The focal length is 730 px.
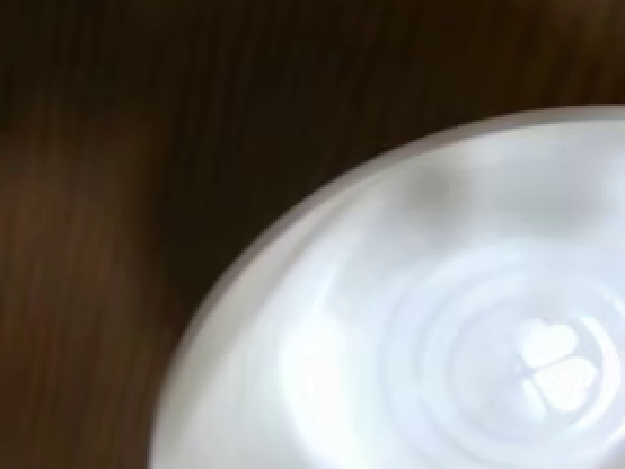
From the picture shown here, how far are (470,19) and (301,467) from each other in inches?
3.57

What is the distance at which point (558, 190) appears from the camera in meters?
0.130

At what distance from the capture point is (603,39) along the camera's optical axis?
12.2 centimetres

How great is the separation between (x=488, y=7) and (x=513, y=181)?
0.100 ft

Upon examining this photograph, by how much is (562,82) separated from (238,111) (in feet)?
0.192

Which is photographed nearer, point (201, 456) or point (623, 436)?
point (201, 456)

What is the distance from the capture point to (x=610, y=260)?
13.4 cm

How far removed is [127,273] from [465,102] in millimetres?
75

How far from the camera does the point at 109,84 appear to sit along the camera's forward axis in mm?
137

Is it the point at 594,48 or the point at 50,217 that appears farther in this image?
the point at 50,217

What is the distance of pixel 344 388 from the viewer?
5.84 inches

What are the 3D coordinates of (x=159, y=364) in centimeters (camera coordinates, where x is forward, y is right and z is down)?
(15.7, -3.2, 2.7)

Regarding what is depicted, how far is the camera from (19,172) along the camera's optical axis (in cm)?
14.7

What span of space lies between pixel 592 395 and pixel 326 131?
72 mm

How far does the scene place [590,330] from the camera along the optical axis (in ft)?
0.457

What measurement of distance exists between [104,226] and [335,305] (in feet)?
0.161

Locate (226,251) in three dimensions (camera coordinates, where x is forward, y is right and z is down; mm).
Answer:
(146, -17, 3)

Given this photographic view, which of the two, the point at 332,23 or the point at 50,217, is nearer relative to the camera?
the point at 332,23

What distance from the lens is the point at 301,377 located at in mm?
145

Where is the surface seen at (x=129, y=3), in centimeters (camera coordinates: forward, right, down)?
(13.2, -3.4, -4.3)

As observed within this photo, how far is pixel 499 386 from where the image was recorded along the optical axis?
0.146 m
